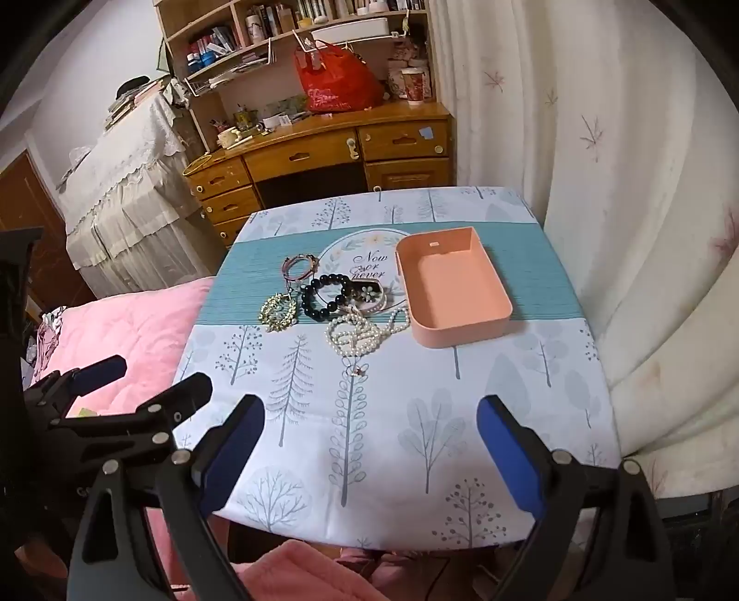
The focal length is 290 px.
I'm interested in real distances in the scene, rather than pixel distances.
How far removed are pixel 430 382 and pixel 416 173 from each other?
0.946 metres

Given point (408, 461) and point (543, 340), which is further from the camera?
point (543, 340)

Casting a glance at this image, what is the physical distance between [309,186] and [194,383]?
3.890 ft

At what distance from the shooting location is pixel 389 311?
1.319ft

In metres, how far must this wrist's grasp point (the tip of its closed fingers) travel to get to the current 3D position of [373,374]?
0.221

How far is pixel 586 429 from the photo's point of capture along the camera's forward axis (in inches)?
9.78

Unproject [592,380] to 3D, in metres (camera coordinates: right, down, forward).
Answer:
(0.290, 0.081, 0.280)

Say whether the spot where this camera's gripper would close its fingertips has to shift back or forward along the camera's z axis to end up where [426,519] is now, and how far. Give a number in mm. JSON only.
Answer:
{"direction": "forward", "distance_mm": 107}

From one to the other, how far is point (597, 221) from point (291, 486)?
51.2 centimetres

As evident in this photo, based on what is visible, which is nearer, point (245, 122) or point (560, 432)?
point (560, 432)

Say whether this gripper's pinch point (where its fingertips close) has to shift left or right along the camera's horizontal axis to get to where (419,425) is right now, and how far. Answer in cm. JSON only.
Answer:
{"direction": "right", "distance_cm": 5.3}

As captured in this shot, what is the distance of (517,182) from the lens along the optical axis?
22.14 inches

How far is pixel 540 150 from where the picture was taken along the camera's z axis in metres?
0.414

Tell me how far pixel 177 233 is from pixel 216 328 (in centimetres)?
109.8

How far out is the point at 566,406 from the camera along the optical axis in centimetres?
27.3

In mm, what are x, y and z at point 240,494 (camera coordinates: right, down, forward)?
(-162, 219, 275)

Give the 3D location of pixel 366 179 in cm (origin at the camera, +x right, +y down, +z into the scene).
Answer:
(-1.9, -56.5, 105.0)

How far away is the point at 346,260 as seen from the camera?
48.1 centimetres

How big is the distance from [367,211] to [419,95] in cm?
79.9

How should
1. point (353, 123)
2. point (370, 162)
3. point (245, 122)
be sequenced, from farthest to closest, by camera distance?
1. point (245, 122)
2. point (370, 162)
3. point (353, 123)

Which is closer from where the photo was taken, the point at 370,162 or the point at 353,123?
the point at 353,123

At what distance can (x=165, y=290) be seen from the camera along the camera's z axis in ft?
2.539

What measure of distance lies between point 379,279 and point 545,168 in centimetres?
42.6

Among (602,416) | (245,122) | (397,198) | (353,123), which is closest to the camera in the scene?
(602,416)

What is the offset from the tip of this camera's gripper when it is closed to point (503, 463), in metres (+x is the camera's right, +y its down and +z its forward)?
(0.049, 0.019, -0.040)

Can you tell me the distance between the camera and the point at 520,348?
0.332 metres

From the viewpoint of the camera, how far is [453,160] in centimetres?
94.0
